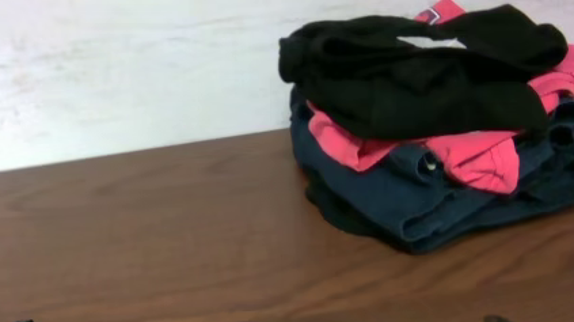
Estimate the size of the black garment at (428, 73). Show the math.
Physical size ≈ 21.4 cm
Edges: (296, 84), (555, 64)
Apparent size = sqrt((555 - 296)^2 + (84 - 64)^2) = 260 px
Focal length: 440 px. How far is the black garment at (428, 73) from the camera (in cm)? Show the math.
Depth = focal length * physical size / apparent size = 440 * 21.4 / 260 = 36.2 cm
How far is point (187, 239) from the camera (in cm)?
42.5
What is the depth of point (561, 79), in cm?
35.7
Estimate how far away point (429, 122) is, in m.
0.341
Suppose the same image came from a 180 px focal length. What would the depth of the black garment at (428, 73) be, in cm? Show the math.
Depth = focal length * physical size / apparent size = 180 * 21.4 / 260 = 14.8 cm
